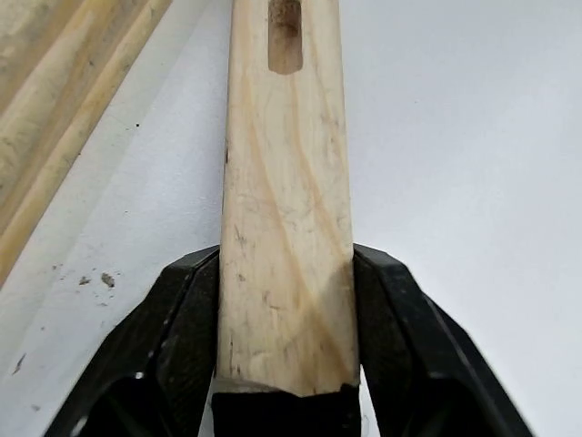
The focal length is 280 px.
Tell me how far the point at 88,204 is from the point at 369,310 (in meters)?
0.101

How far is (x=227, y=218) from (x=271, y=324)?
33mm

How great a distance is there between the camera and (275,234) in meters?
0.080

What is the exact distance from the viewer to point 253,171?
3.38 inches

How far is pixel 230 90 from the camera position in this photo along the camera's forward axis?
9.2cm

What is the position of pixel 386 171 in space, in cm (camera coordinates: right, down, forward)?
(3.7, -2.4, 10.3)

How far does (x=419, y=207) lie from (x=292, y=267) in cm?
5.7

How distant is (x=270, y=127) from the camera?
0.291ft

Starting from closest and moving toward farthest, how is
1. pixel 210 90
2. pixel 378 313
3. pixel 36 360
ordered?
pixel 378 313 < pixel 36 360 < pixel 210 90

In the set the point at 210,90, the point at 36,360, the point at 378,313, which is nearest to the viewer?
the point at 378,313

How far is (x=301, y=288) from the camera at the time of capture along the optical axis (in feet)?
0.250

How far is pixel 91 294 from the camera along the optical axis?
0.303 ft

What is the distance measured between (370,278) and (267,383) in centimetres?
3.8

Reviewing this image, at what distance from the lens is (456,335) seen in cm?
5.7

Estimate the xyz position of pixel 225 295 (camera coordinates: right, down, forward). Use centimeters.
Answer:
(-1.7, 1.6, 7.6)

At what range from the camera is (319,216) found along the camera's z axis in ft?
0.271

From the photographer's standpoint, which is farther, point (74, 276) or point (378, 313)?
point (74, 276)

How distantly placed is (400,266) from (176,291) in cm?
5.5

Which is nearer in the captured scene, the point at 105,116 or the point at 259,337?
the point at 259,337

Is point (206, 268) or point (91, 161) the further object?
point (91, 161)

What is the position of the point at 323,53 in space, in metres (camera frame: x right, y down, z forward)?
(0.012, -0.063, 0.096)

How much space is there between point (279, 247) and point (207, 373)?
39 millimetres

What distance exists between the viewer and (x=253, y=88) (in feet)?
0.299
